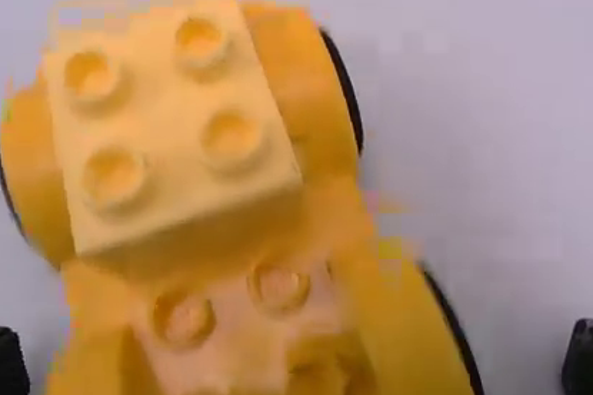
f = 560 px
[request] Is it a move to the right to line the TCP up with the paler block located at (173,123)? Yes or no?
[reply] No.
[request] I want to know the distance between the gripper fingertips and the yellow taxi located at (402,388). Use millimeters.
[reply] 27
